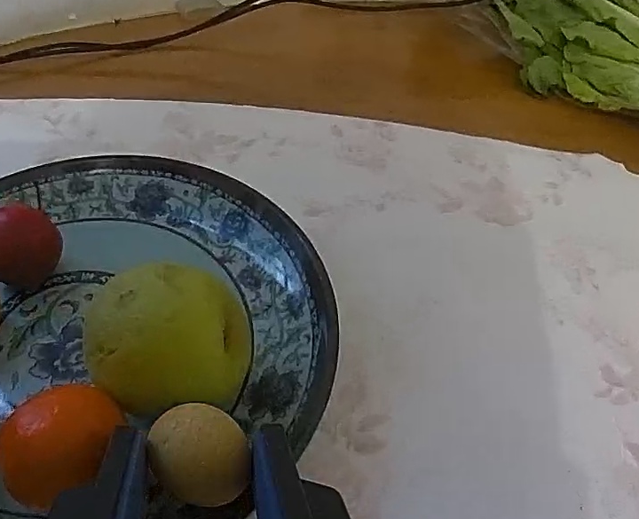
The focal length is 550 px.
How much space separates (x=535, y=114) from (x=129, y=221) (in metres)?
0.269

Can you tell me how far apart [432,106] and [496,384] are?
0.204 metres

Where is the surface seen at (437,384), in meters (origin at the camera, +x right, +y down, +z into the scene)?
(0.040, 0.040, 0.173)

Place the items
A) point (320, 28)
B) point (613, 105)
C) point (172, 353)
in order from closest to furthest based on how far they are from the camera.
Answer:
point (172, 353) < point (613, 105) < point (320, 28)

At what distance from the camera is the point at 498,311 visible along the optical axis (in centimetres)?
19.8

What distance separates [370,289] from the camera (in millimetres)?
201

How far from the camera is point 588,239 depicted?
9.20 inches

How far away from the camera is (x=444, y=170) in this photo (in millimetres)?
264

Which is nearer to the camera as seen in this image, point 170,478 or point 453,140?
point 170,478

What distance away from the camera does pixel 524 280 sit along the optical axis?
0.691 ft

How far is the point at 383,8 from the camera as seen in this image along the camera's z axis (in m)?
0.450

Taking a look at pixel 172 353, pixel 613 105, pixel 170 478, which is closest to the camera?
pixel 170 478

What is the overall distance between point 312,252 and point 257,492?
0.096 m

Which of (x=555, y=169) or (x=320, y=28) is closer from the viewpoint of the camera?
(x=555, y=169)

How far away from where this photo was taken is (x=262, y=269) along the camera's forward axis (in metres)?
0.191

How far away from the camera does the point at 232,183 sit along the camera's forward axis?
0.210 meters

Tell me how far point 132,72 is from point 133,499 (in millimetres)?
324

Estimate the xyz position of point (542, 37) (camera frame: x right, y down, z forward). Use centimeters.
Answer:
(17.9, -16.9, 37.3)

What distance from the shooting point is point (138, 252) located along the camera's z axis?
0.651 ft

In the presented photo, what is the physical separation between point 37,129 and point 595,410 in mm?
310

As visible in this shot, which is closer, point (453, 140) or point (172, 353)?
point (172, 353)

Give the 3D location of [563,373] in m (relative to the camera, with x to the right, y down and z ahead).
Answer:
(0.089, 0.038, 0.179)

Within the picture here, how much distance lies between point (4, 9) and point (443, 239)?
0.409 m
